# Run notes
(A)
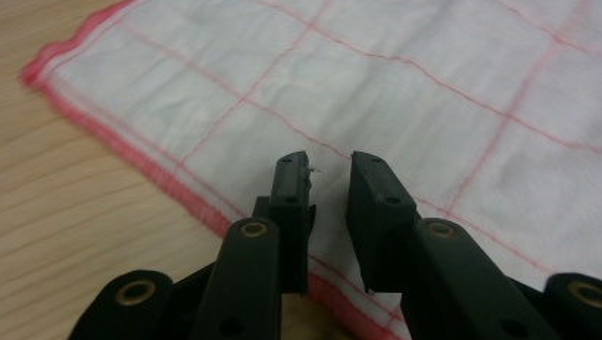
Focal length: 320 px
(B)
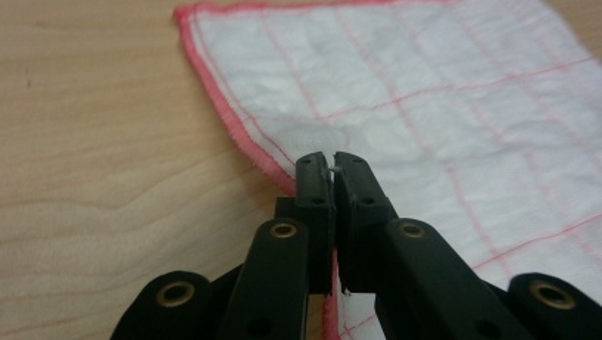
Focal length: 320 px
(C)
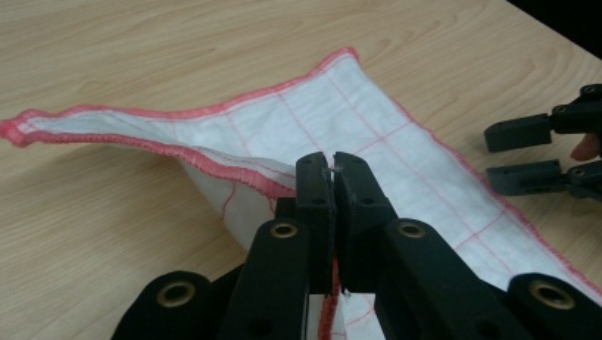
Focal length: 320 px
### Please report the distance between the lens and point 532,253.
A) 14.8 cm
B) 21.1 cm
B

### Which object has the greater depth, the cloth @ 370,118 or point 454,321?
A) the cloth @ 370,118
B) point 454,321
A

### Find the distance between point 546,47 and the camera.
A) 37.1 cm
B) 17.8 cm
A

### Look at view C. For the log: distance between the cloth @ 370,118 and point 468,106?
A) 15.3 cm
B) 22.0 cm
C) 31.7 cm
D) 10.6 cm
D

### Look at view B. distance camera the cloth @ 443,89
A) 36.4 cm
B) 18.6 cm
B

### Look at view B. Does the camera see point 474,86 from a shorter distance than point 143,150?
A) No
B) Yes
A

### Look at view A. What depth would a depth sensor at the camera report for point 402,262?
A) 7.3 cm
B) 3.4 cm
A

